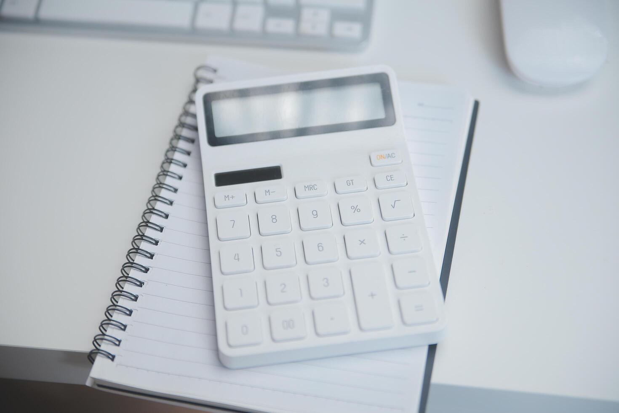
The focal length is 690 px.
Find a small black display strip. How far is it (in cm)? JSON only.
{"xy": [247, 176], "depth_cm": 39.3}
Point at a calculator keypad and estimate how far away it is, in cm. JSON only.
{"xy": [324, 258], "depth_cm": 36.5}
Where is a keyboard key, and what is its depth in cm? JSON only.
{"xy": [371, 296], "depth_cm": 35.6}
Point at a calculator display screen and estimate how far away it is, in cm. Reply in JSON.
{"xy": [298, 108], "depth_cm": 40.8}
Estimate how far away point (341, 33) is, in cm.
45.0
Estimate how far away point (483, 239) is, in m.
0.39
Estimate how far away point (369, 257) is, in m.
0.37
